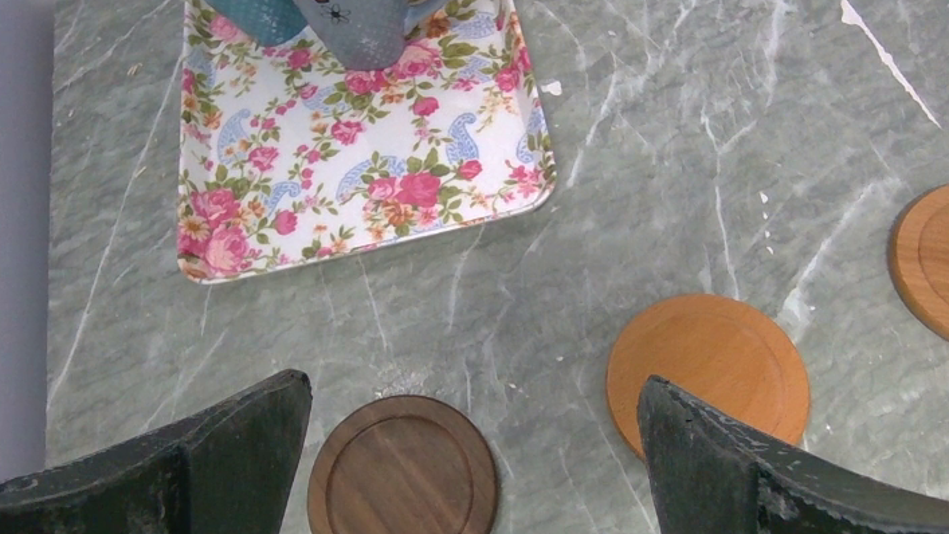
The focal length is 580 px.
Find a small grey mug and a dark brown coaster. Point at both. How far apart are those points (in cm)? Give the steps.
Small grey mug: pixel (363, 20), depth ≈ 32.0 cm
Dark brown coaster: pixel (402, 498), depth ≈ 26.6 cm
Gap across the image ≈ 25.0 cm
Depth gap = 32.0 - 26.6 = 5.4 cm
Distance = √(gap across the image² + depth gap²) = √(25.0² + 5.4²) = 25.6 cm
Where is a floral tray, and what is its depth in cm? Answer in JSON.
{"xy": [342, 161], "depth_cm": 34.1}
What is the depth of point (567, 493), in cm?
26.3
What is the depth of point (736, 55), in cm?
33.6
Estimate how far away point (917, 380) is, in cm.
26.0
